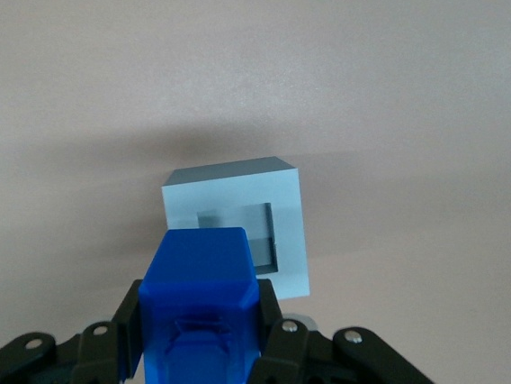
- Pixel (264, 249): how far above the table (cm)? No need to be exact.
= 7
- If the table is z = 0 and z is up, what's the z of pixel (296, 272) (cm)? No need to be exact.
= 8
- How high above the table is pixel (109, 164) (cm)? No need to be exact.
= 0
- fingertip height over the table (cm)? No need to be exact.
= 16
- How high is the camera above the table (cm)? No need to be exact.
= 30
